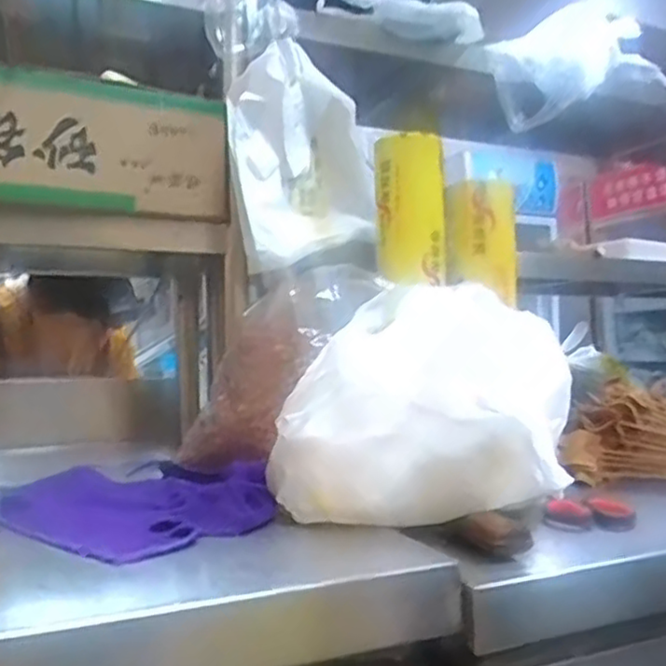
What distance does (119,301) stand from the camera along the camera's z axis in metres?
1.395

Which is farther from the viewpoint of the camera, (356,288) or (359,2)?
(359,2)

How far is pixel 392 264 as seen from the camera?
0.898 metres

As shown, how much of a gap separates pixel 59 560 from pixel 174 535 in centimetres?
8.2

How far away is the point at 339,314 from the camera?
31.60 inches

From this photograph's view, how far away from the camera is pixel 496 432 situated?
497mm

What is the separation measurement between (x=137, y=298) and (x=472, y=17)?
0.805 metres

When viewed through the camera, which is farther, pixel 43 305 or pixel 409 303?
pixel 43 305

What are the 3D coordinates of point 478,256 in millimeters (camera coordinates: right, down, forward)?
(186, -98, 892)

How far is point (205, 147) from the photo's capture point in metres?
0.822

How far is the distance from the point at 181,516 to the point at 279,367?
21.8 centimetres

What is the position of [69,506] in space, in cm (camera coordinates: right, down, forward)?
(-22.2, 14.6, 58.6)

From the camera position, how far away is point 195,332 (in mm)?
1109

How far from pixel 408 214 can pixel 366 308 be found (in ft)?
0.765

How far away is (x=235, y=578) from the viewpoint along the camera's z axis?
0.436 meters

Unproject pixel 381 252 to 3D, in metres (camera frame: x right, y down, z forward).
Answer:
(0.062, -0.104, 0.900)

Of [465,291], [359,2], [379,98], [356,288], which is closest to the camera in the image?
[465,291]

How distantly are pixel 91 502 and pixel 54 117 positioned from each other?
1.350 feet

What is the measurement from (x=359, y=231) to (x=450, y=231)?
12.8 centimetres

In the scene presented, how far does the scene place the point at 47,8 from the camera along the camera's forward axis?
123.0cm

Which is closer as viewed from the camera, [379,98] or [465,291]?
[465,291]

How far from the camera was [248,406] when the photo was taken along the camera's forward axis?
2.363 ft

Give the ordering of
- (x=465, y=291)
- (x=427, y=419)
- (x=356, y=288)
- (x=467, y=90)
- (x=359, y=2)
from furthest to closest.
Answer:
1. (x=467, y=90)
2. (x=359, y=2)
3. (x=356, y=288)
4. (x=465, y=291)
5. (x=427, y=419)
